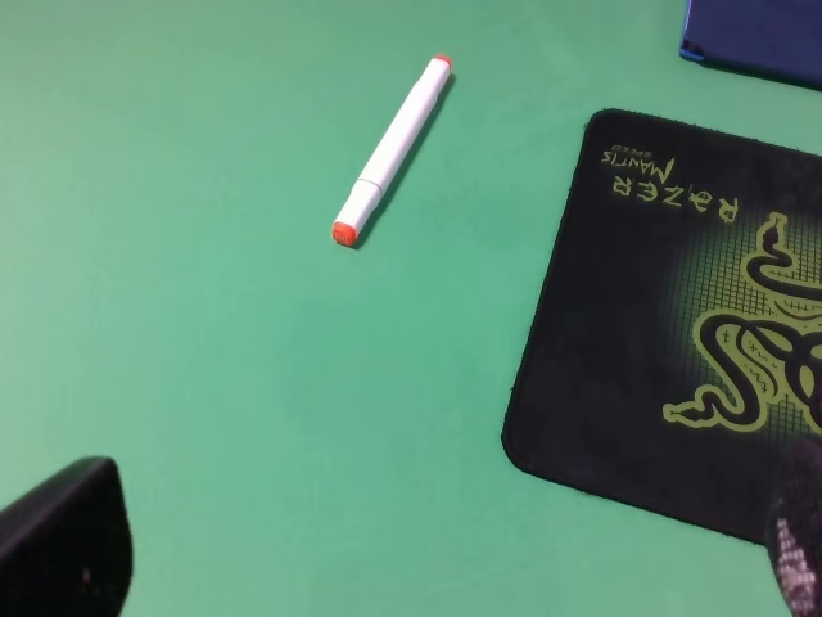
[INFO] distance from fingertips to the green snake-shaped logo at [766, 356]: 0.326 m.
